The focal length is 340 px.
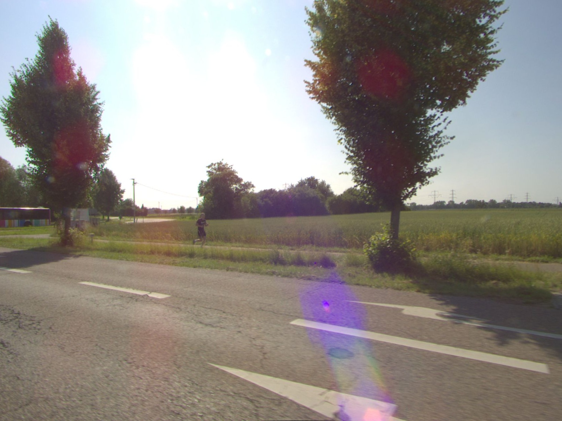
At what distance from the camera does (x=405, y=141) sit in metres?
9.38

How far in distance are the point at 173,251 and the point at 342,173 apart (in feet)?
29.2

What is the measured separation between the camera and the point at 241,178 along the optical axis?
64.0 metres

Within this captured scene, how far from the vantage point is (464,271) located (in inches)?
344

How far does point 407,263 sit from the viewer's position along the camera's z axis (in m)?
9.39

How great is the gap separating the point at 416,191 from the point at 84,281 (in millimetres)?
8693

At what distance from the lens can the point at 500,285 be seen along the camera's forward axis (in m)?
7.87

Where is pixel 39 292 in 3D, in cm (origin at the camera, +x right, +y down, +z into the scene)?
(-482, 158, 711)

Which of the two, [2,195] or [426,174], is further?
[2,195]

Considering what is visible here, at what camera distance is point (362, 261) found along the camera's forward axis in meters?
10.4

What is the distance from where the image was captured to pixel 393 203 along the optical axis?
32.2ft

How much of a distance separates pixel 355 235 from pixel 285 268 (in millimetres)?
7095

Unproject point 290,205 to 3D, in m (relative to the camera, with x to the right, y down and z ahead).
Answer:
(2.07, -0.90, 71.10)

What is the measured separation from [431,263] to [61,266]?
1117 cm

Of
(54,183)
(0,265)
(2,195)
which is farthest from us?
(2,195)

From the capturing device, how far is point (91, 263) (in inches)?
468

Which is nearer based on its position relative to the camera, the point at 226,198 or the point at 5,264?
the point at 5,264

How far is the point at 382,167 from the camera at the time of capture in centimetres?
987

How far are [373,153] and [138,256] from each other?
32.7ft

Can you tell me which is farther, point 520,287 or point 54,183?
point 54,183

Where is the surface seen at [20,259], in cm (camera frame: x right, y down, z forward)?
(-961, 175, 1319)

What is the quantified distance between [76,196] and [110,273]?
43.5 ft

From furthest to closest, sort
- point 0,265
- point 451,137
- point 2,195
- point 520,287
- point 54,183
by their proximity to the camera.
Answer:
1. point 2,195
2. point 54,183
3. point 0,265
4. point 451,137
5. point 520,287
